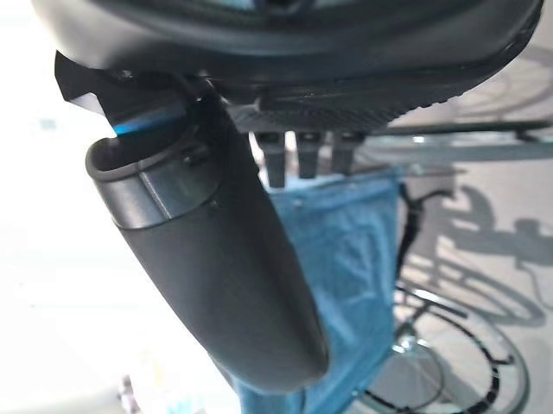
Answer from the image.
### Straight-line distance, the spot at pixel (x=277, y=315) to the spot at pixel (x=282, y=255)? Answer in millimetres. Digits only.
17

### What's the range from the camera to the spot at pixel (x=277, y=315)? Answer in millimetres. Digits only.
74

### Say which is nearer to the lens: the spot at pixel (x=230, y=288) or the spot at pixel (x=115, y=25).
spot at pixel (x=115, y=25)

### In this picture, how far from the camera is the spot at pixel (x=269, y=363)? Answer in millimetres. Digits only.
80

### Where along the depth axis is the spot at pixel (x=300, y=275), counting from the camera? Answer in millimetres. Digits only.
80

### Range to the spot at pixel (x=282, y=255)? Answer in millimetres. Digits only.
73

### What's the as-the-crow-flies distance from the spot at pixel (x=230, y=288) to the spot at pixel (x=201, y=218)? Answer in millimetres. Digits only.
21

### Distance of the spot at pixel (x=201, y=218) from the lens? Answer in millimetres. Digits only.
61

